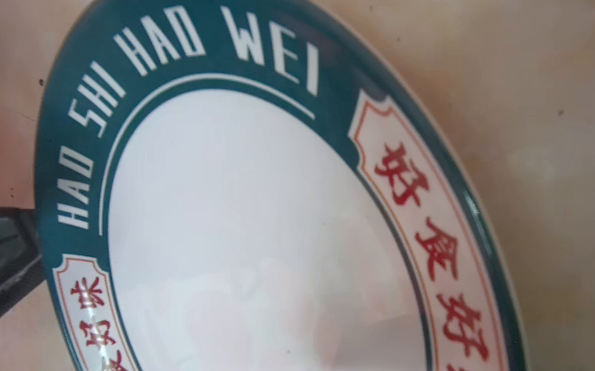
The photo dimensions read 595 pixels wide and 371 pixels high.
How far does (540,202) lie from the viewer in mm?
73

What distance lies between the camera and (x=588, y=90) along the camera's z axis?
0.066m

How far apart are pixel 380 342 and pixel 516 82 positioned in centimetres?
6.2

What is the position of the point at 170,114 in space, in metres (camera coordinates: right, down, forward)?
(-0.034, -0.018, 0.122)

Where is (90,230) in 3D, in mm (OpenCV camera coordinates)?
(-74, 17, 159)

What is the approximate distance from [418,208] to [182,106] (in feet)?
0.244

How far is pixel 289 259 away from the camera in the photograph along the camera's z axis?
0.343 ft

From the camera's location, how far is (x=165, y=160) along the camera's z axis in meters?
0.129

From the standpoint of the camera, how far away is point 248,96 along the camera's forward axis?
0.101 metres

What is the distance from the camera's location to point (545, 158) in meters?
0.072

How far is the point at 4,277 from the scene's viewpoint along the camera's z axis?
172 mm

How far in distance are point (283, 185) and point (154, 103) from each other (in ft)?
0.158

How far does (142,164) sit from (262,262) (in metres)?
0.052

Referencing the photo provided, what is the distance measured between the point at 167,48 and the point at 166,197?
0.140 feet

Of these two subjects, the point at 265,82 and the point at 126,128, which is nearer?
the point at 265,82

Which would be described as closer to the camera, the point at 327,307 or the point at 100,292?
the point at 327,307

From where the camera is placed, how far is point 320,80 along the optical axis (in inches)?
3.23

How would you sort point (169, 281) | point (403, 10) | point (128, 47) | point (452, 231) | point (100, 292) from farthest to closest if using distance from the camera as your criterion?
point (100, 292) → point (169, 281) → point (128, 47) → point (403, 10) → point (452, 231)

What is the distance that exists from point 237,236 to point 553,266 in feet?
0.271

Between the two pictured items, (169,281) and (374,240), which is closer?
(374,240)

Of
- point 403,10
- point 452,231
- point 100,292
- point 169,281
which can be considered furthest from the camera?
point 100,292

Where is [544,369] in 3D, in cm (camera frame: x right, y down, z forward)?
(5.6, 3.9, 7.5)

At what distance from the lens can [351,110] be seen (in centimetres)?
7.9
